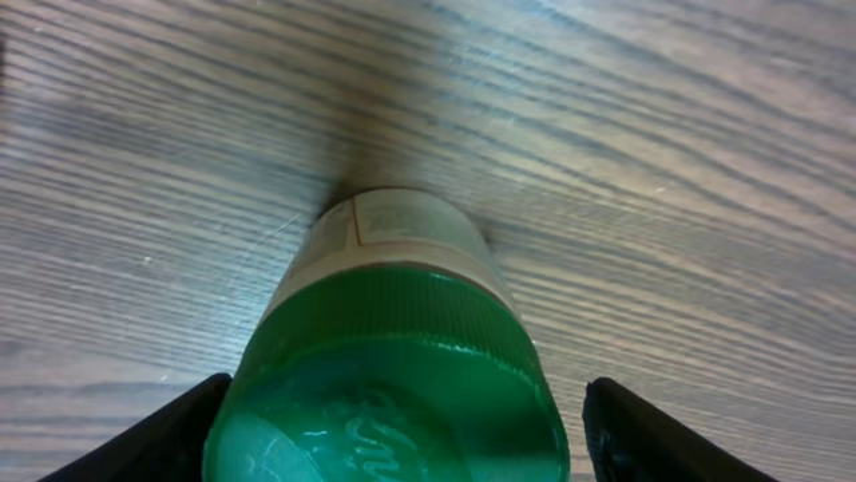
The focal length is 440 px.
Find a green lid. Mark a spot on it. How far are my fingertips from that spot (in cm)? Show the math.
Where the fingertips would meet: at (423, 398), depth ≈ 9.5 cm
Green lid: at (391, 390), depth ≈ 6.9 cm
Ahead = object depth − fingertip depth = 6.9 − 9.5 = -2.6 cm
Right of the fingertips ≈ -0.5 cm
Down from the fingertips ≈ -1.1 cm
Straight-line distance = √(ahead² + right² + down²) = √((-2.6)² + (-0.5)² + (-1.1)²) = 2.9 cm
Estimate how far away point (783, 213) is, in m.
0.15
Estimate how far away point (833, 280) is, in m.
0.17
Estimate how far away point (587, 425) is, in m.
0.09
